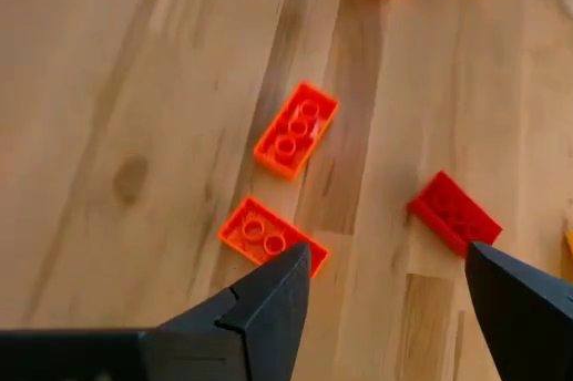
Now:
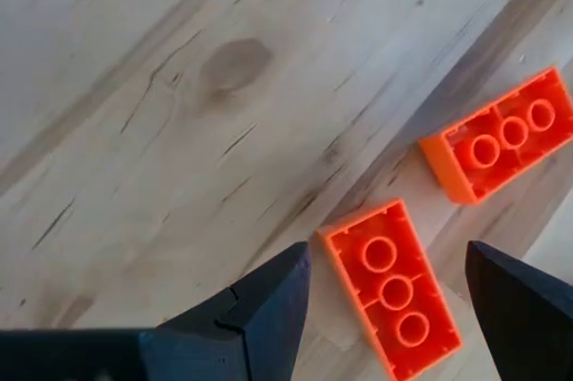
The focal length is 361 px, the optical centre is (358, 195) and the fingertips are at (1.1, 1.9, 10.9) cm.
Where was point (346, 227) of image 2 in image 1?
[225, 224]
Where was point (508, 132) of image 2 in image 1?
[294, 127]
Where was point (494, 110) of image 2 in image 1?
[280, 120]
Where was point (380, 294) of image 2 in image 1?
[265, 249]
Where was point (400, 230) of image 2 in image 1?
[259, 211]
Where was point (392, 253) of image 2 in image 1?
[261, 224]
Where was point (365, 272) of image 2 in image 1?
[250, 242]
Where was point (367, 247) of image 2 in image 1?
[244, 229]
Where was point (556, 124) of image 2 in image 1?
[322, 108]
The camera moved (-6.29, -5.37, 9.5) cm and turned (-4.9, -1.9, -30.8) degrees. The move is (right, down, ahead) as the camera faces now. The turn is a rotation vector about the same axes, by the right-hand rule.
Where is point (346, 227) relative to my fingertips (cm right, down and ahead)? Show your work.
Same point in image 1: (225, 224)
Lens distortion: small
Corrected for the turn = (225, 224) rotated by (4.9, 1.9, 30.8) degrees = (249, 126)
Parallax in y = 126 − 227 = -101 px
Pixels from centre = 126 − 195 = -69 px
Depth = (focal length × move down − pixels from centre × move ahead) ÷ parallax = (361 × (-5.37) − (-69) × 9.5) ÷ (-101) = (-1938.57 − (-655.5)) ÷ (-101) = -1283.07 ÷ (-101) = 12.7 cm
Right of the camera = (x − centre x) × depth ÷ focal length = (346 − 358) × 12.7 ÷ 361 = -0.4 cm
Down from the camera = (y − centre y) × depth ÷ focal length = (227 − 195) × 12.7 ÷ 361 = 1.1 cm
From the fingertips = (right, down, depth) − fingertips = (-0.4, 1.1, 12.7) − (1.1, 1.9, 10.9) = (-1.5, -0.8, 1.8) cm
Between the fingers? no
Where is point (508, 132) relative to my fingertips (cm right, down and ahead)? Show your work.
Same point in image 1: (294, 127)
Lens distortion: small
Corrected for the turn = (294, 127) rotated by (4.9, 1.9, 30.8) degrees = (357, 75)
Parallax in x = 357 − 508 = -151 px
Pixels from centre = 357 − 358 = -1 px
Depth = (focal length × move right − pixels from centre × move ahead) ÷ parallax = (361 × (-6.29) − (-1) × 9.5) ÷ (-151) = (-2270.69 − (-9.5)) ÷ (-151) = -2261.19 ÷ (-151) = 15.0 cm
Right of the camera = (x − centre x) × depth ÷ focal length = (508 − 358) × 15.0 ÷ 361 = 6.2 cm
Down from the camera = (y − centre y) × depth ÷ focal length = (132 − 195) × 15.0 ÷ 361 = -2.6 cm
From the fingertips = (right, down, depth) − fingertips = (6.2, -2.6, 15.0) − (1.1, 1.9, 10.9) = (5.1, -4.5, 4.1) cm
Between the fingers? no
